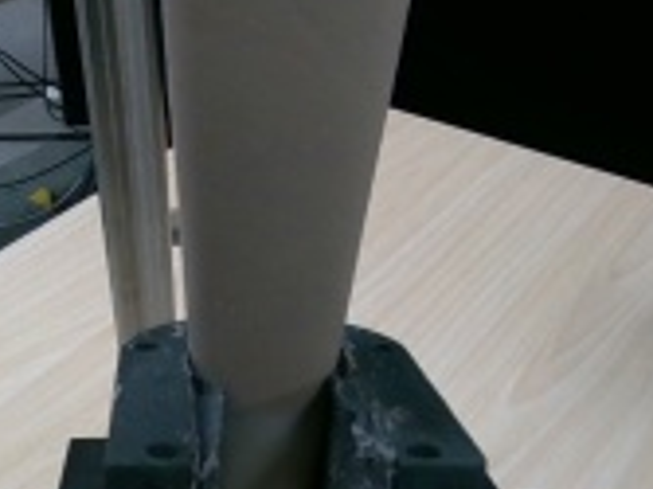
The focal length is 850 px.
I need to know which of the handle at pixel <279, 115> and the point at <471, 170> is farther from the camera. -> point at <471, 170>
how far apart the handle at pixel <279, 115> and the point at <127, 103>
I need it in cm. Digits only. -> 14.1
I'd like the distance from the camera to the point at <549, 397>. I need it in cm. Digits only. -> 49.5
